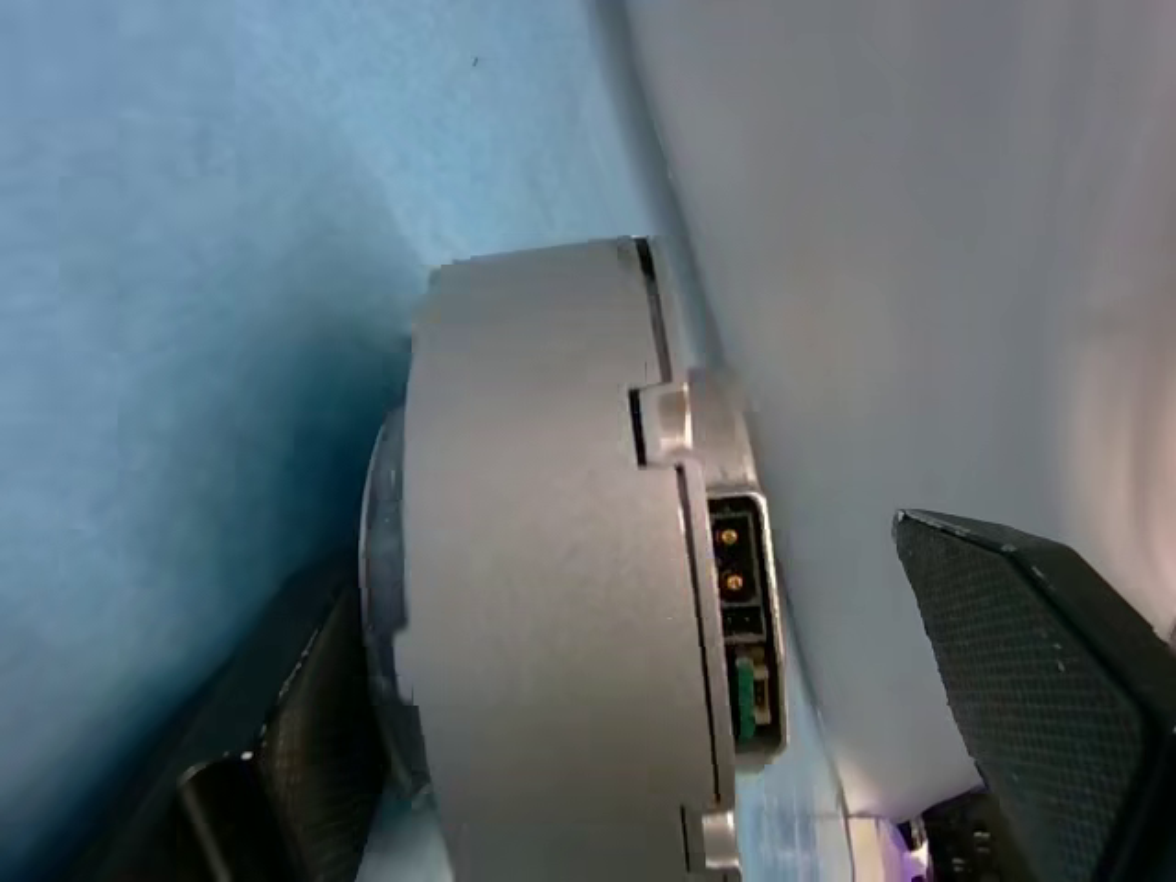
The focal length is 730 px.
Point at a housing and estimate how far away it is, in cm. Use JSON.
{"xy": [550, 572], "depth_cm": 7.0}
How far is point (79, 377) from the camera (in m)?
0.078
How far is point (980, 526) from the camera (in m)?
0.091
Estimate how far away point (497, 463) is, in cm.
7.3
